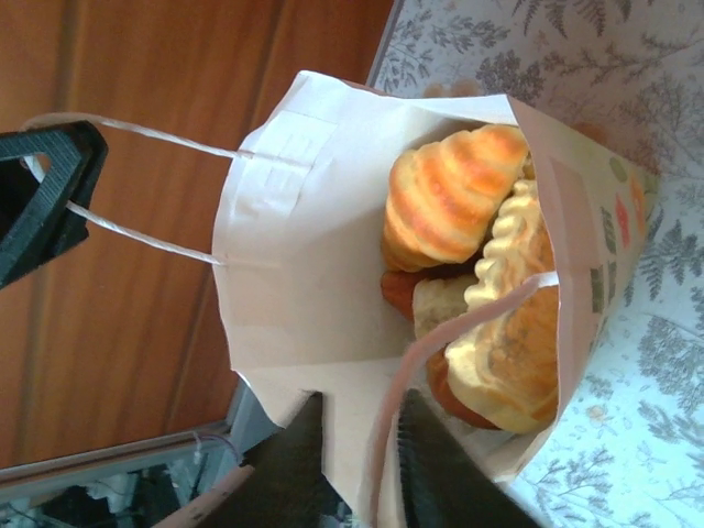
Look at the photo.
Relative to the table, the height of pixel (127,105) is 27 centimeters.
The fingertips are 32 centimeters off the table.
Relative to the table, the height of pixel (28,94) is 35 centimeters.
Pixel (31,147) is 37 centimeters above the table.
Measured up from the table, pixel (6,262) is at 37 centimeters.
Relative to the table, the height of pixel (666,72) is 0 centimeters.
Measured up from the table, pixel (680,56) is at 0 centimeters.
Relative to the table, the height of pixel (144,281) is 21 centimeters.
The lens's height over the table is 38 centimeters.
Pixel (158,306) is 18 centimeters above the table.
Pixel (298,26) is 9 centimeters above the table.
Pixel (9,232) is 37 centimeters above the table.
